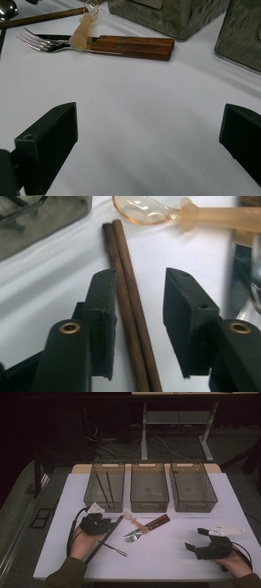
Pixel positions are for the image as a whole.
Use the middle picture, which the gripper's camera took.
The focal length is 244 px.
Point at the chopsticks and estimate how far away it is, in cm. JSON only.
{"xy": [128, 301], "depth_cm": 14.2}
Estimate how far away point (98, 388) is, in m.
0.120
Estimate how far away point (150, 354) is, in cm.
12.8
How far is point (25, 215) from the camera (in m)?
0.129
